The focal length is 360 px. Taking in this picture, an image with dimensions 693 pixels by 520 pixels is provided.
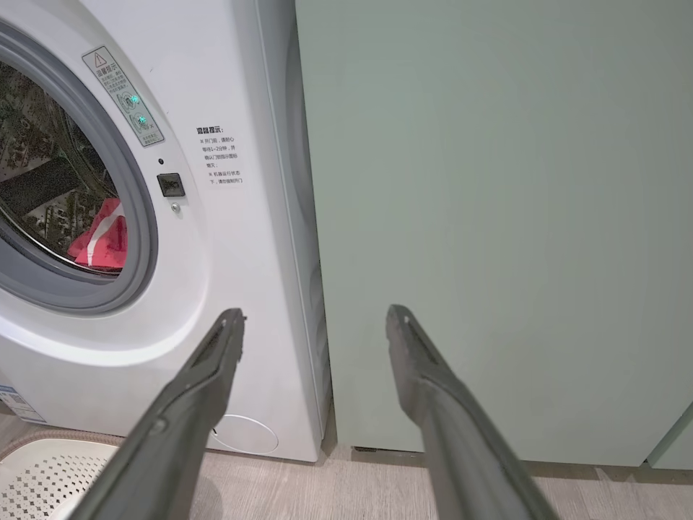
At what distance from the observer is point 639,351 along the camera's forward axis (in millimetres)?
364

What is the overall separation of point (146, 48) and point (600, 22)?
0.298m

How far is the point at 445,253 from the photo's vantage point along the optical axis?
31.6 centimetres

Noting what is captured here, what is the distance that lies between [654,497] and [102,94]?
86.0cm

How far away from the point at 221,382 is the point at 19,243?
594 millimetres

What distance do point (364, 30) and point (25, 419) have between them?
34.27 inches

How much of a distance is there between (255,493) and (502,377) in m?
0.418

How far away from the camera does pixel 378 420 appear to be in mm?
468

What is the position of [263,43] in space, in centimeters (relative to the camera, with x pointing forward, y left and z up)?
(23.5, 5.7, 14.9)

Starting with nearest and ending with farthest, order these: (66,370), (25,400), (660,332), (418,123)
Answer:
(418,123) < (660,332) < (66,370) < (25,400)

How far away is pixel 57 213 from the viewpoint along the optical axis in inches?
23.56

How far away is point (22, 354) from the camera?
18.42 inches

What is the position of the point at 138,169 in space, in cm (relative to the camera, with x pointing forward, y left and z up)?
(31.2, 19.7, 8.6)

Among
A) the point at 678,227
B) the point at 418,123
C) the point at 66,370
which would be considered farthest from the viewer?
the point at 66,370

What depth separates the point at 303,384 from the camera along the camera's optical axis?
17.24 inches

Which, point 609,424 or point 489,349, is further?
point 609,424

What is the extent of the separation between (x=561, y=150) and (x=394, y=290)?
173 millimetres

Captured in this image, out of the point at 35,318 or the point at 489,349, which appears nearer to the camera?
the point at 489,349

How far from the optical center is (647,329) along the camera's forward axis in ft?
1.142

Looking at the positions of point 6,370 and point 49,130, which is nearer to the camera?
point 6,370

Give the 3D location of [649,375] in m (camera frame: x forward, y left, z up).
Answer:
(0.382, -0.317, -0.121)

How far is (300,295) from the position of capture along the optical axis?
0.364 meters

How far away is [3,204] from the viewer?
456mm
